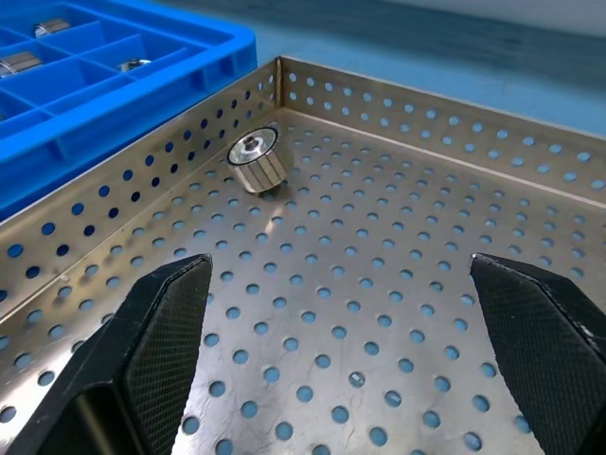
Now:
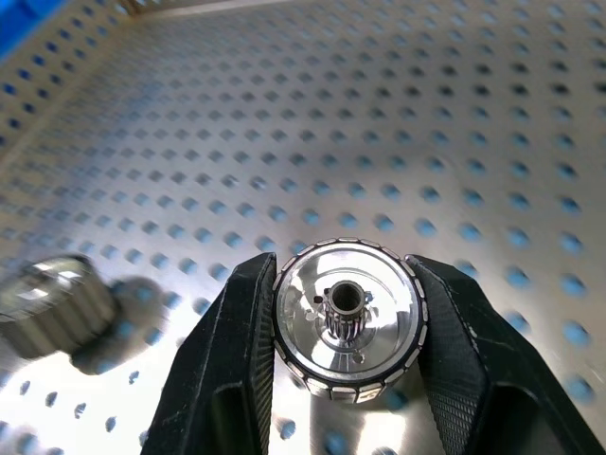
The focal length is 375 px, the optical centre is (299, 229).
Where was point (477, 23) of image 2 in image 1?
out of view
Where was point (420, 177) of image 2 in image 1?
out of view
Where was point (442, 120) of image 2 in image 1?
out of view
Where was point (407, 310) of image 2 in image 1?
out of view
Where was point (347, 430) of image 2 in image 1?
out of view
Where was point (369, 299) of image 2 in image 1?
out of view
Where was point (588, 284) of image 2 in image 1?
out of view
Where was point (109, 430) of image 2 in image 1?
out of view
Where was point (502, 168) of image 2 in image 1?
out of view
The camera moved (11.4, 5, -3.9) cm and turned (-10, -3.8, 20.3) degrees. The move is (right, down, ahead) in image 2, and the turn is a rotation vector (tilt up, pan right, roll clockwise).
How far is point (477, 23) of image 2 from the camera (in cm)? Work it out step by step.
Match in image 1: out of view, so can't triangulate
Depth by eye ≈ 20.1 cm
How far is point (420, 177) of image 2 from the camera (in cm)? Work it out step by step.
Match in image 1: out of view, so can't triangulate
Depth by eye ≈ 15.7 cm
